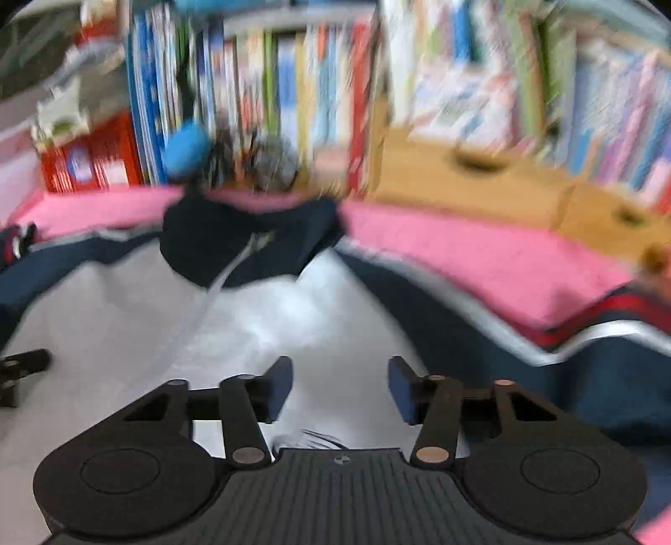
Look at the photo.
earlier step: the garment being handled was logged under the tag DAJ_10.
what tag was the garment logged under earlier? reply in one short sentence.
the garment was logged under the tag DAJ_10.
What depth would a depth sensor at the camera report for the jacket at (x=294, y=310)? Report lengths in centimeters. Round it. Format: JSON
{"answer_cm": 21}
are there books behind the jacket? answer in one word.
yes
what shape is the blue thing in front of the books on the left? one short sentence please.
it looks roughly round, like a ball.
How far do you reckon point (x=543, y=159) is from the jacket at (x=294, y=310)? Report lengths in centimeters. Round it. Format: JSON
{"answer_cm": 36}
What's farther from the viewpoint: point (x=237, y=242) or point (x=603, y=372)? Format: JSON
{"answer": "point (x=237, y=242)"}
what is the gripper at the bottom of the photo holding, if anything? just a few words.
nothing, it's empty
